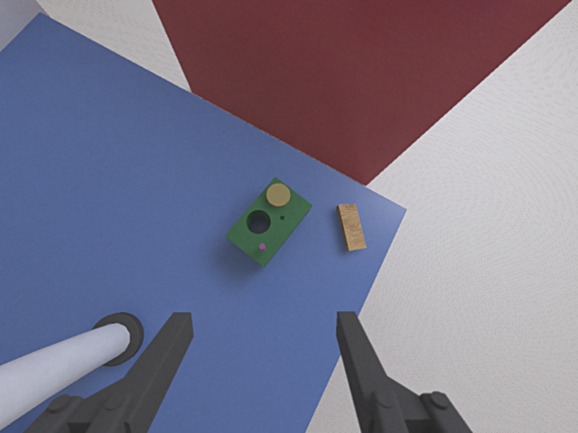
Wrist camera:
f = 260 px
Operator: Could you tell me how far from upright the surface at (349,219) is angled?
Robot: 63°.
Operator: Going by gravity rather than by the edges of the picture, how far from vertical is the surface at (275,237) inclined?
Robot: 90°.
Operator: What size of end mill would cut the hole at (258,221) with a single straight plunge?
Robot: 5 centimetres.
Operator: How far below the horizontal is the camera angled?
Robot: 78°.
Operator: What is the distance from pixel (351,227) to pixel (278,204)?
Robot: 17 centimetres.
